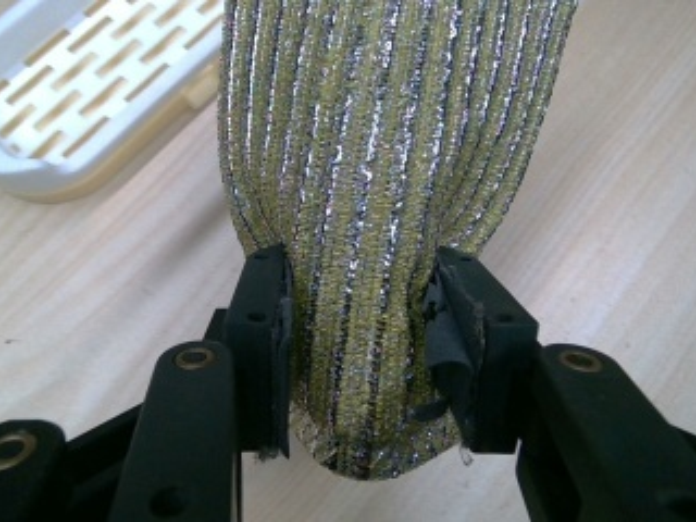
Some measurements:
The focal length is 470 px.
<question>Taking depth into account, what's the distance between pixel x=18, y=116 and the white slotted rack seen at x=61, y=98? Report lengths in inches.</question>
<answer>0.7 inches.</answer>
<question>What's the length of the vector from pixel x=75, y=172 to pixel x=655, y=316?
(A) 8.6 inches (B) 24.6 inches (C) 14.6 inches</question>
<answer>A</answer>
<question>How far is the white slotted rack seen at x=61, y=98 from where the picture was taken?
(A) 22.5 inches (B) 40.1 inches (C) 7.1 inches (D) 12.6 inches</question>
<answer>C</answer>
<question>How far does pixel x=344, y=199 lie from the point of view of this shot?
(A) 2.2 inches (B) 3.5 inches</question>
<answer>B</answer>
<question>So which is further, pixel x=66, y=451 or pixel x=40, y=135?
(A) pixel x=66, y=451 (B) pixel x=40, y=135</question>
<answer>B</answer>
<question>Need depth of pixel x=75, y=172 from the camera.
(A) 11.4 inches (B) 6.6 inches</question>
<answer>B</answer>
<question>Along the viewing direction, how far away is pixel x=18, y=116?
(A) 3.5 inches (B) 7.0 inches</question>
<answer>B</answer>
<question>Please report the distance between the lens and pixel x=655, y=316.
(A) 12.2 inches (B) 36.8 inches (C) 21.2 inches (D) 7.0 inches</question>
<answer>D</answer>
